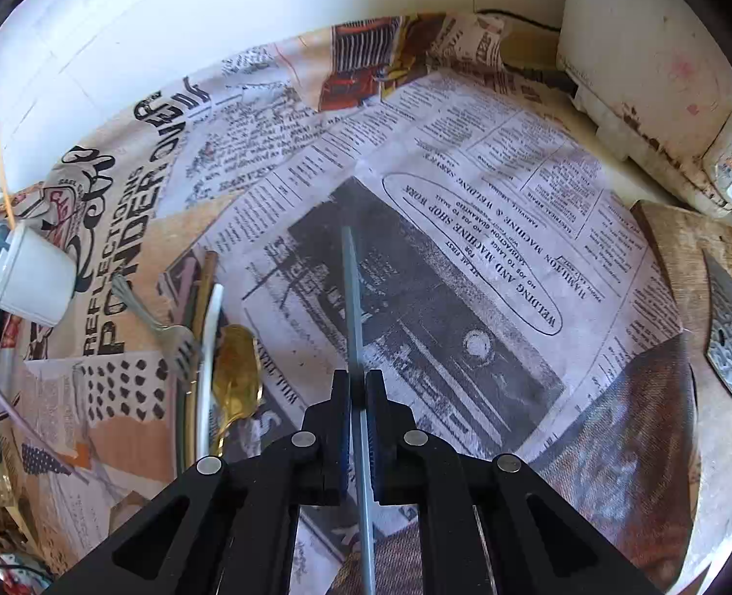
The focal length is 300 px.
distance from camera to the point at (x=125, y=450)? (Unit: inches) approx. 5.3 in
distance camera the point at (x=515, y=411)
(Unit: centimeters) approx. 12.0 cm
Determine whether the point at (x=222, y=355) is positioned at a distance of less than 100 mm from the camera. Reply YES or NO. NO
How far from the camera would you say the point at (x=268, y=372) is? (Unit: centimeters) approx. 14.1 cm
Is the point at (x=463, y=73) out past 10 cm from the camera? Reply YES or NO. YES
